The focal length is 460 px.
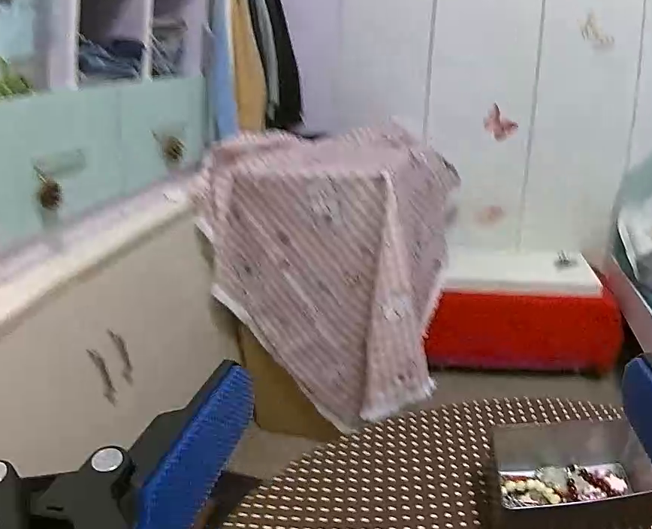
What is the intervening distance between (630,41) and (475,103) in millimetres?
643

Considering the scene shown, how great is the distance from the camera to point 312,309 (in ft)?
3.749

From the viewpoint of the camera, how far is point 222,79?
1176 mm

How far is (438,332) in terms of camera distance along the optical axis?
151.8 centimetres

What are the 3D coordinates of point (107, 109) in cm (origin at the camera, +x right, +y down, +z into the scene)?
(-46.4, -29.9, 84.4)

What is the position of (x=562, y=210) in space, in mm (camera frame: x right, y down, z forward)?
(883, -201, 1580)

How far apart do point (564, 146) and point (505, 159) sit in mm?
228

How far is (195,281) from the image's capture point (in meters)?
1.089

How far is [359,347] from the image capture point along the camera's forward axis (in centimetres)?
112.5

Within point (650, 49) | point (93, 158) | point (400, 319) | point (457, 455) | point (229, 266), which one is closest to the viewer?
point (457, 455)

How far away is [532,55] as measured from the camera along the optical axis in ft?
4.592

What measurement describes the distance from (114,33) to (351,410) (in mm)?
1112

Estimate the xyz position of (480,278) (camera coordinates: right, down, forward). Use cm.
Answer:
(50.9, 4.8, 148.4)

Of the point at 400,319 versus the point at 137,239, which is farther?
the point at 400,319

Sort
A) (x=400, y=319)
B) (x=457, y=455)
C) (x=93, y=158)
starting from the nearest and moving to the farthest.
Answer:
(x=457, y=455), (x=93, y=158), (x=400, y=319)

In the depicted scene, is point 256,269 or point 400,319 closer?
point 400,319

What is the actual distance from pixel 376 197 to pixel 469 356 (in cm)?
79.1

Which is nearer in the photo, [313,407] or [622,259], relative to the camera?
[313,407]

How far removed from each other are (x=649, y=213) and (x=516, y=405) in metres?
1.439

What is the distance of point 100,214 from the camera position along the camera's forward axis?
2.890 ft

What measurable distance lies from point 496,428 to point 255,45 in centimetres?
123.0

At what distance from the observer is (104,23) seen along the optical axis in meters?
0.922

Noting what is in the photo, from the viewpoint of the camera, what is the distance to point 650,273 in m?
1.219
